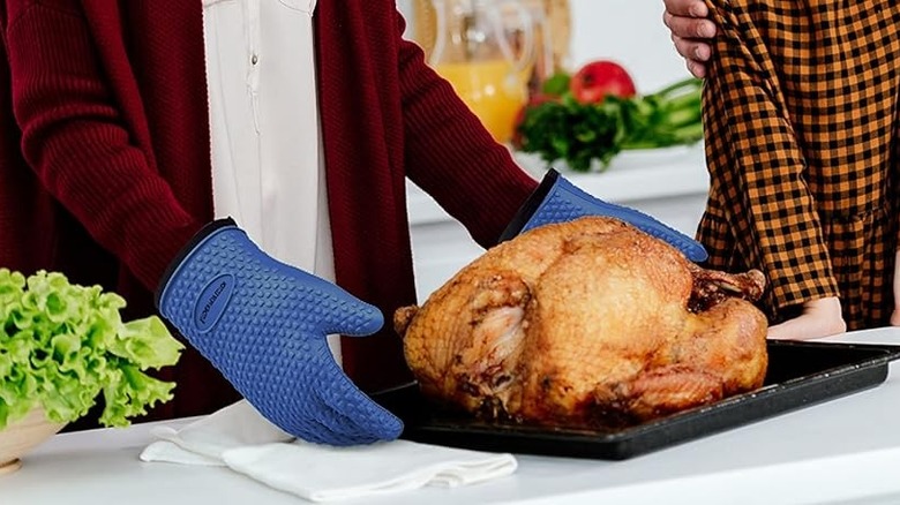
Operator: depth from camera for the green herb bunch at column 608, row 122
Robot: 3.90 m
Operator: So how long's the silicone oven glove at column 274, row 334?
Robot: 0.26 m
Operator: What's the overall length of the roasted turkey at column 584, row 331?
Robot: 0.34 m
